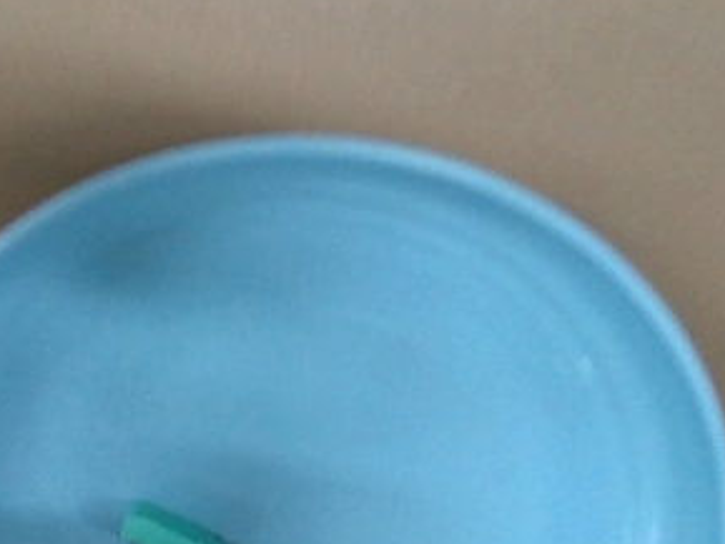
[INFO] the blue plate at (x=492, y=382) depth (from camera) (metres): 0.229
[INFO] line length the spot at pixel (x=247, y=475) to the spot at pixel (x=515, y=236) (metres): 0.083
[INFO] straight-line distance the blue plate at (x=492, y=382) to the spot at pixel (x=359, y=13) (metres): 0.087
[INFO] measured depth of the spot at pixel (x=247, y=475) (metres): 0.229
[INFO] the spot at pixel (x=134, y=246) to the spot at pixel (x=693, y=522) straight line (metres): 0.139
